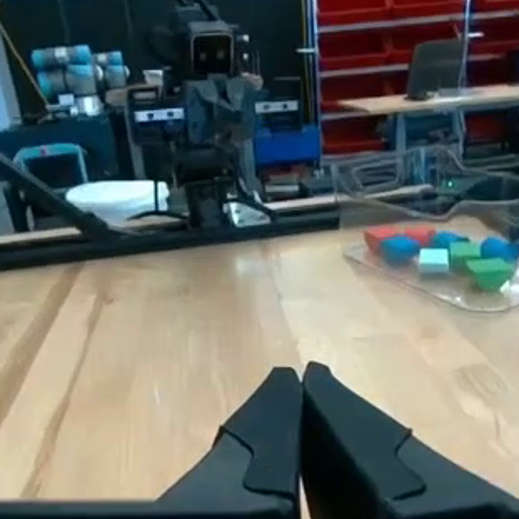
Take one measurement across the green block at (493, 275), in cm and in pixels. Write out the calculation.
Physical size: about 4.0 cm
Opposite edges: (471, 275), (513, 275)
Size in the image = 513 - 471 = 42 px
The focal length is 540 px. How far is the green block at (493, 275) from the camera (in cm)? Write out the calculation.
Depth = focal length * physical size / size in the image = 540 * 4.0 / 42 = 51.4 cm
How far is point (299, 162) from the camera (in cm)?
342.9
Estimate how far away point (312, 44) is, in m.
3.825
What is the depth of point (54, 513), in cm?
3.4
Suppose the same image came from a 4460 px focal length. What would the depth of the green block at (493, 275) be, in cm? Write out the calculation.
Depth = focal length * physical size / size in the image = 4460 * 4.0 / 42 = 424.8 cm
